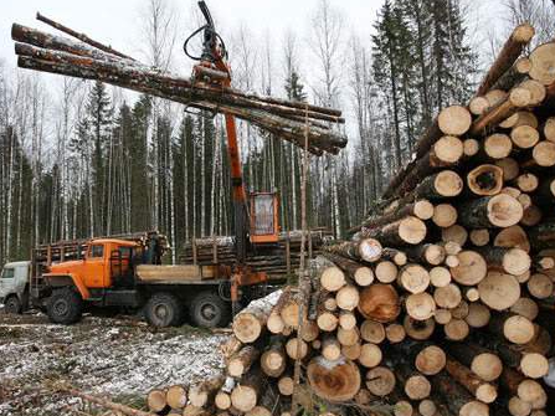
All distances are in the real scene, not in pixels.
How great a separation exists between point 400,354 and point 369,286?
0.83 meters

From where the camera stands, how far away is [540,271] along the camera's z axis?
115 inches

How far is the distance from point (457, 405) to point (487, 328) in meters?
0.67

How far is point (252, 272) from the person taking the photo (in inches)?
377

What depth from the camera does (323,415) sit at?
277 centimetres

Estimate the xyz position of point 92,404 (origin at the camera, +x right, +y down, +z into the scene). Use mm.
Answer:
(-2023, 2144, 4050)

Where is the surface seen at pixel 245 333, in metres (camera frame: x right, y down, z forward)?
(-0.28, 1.06, 3.24)

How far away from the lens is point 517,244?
293 centimetres

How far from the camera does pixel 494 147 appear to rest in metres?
2.84

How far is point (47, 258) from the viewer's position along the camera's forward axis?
1178 cm

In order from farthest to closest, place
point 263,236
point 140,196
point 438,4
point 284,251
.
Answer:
point 140,196, point 438,4, point 284,251, point 263,236

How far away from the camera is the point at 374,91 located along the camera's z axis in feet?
80.2

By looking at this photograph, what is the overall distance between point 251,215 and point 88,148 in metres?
20.8

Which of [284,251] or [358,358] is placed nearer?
[358,358]

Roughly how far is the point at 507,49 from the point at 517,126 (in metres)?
0.83

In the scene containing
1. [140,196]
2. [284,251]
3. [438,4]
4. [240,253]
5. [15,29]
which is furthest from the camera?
[140,196]

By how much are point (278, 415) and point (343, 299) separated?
117cm

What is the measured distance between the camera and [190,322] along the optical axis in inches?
386

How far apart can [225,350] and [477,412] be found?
1923 mm

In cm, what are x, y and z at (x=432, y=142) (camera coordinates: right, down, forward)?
(133, -57, 348)

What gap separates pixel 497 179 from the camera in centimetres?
282

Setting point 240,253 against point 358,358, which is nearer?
point 358,358

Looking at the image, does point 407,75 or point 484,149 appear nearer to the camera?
point 484,149
